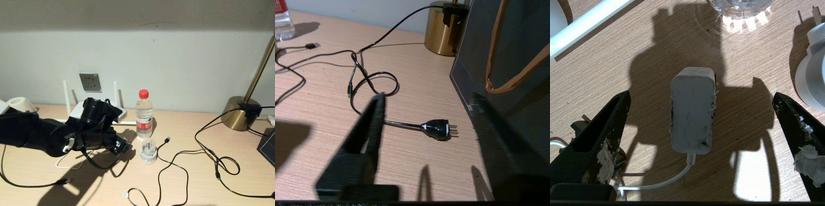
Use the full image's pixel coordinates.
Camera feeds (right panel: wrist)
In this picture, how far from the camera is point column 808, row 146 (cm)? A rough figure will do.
About 8 centimetres

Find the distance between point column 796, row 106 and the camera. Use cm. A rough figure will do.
About 9 centimetres

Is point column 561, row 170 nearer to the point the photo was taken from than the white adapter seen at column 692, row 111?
Yes

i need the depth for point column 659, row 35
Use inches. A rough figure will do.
About 7 inches

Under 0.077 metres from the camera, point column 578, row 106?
No

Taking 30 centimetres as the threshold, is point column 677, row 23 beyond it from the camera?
No

